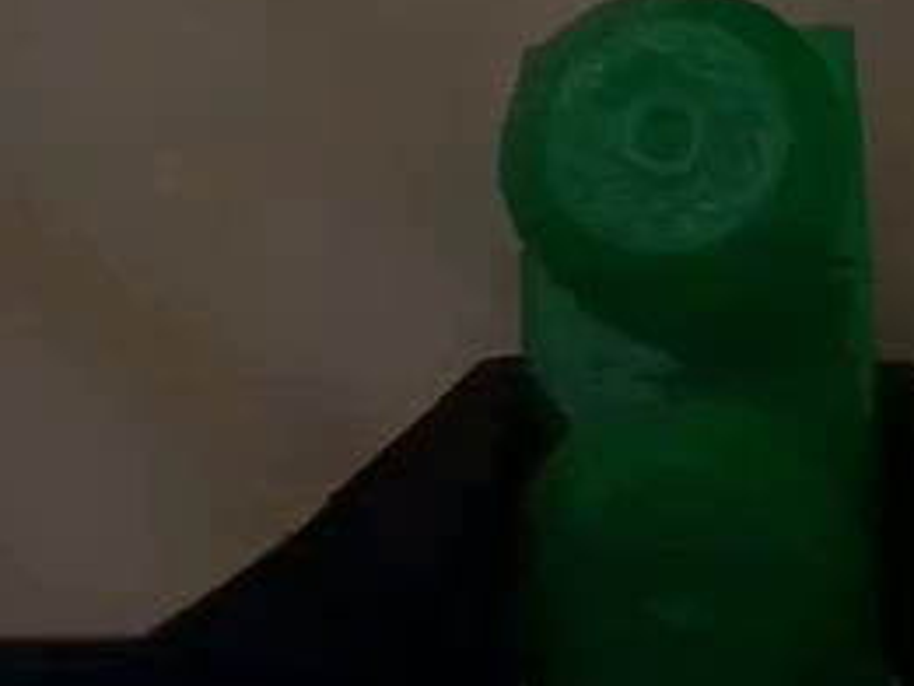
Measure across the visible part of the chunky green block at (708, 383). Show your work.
Actual size ~ 2.8 cm
Edges: (543, 392), (869, 376)
Size in the image = sqrt((869 - 543)**2 + (392 - 376)**2) = 326 px
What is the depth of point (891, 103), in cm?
13.1
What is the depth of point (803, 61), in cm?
9.1
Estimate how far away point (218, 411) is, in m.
0.138
